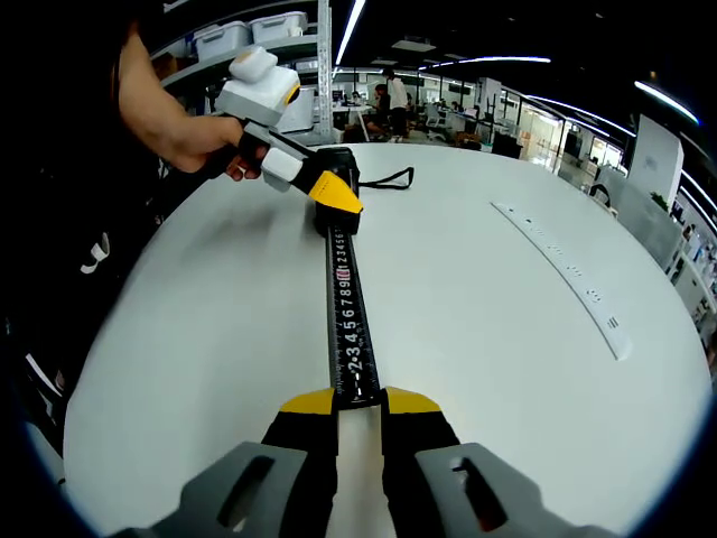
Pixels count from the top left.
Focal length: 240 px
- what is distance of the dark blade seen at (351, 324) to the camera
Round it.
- It's about 15cm away.
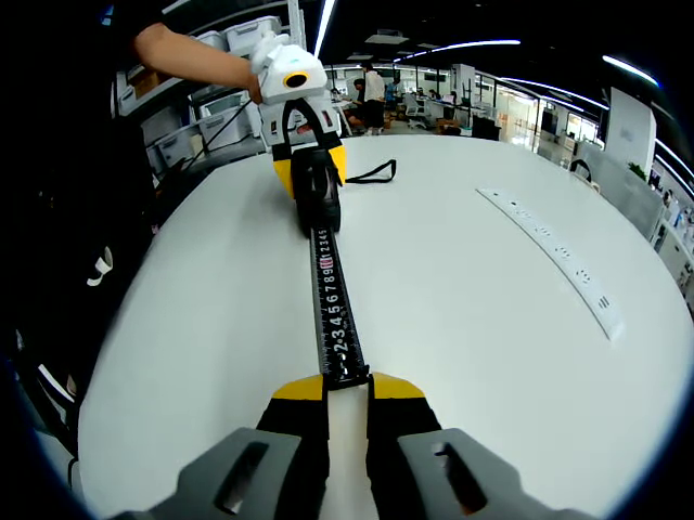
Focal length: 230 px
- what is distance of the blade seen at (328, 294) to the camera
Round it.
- It's about 17cm away.
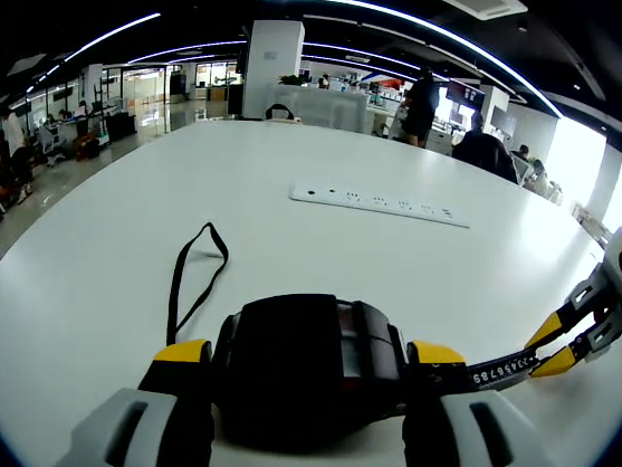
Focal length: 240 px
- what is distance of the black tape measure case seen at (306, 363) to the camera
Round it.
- It's about 6cm away.
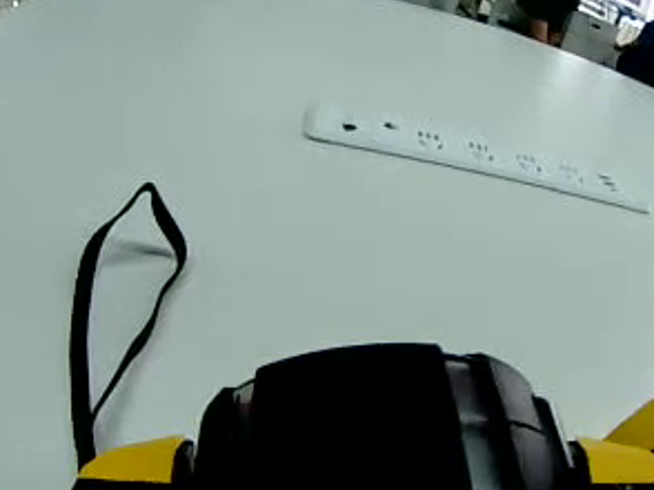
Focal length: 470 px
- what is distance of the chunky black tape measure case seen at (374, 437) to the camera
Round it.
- It's about 7cm away.
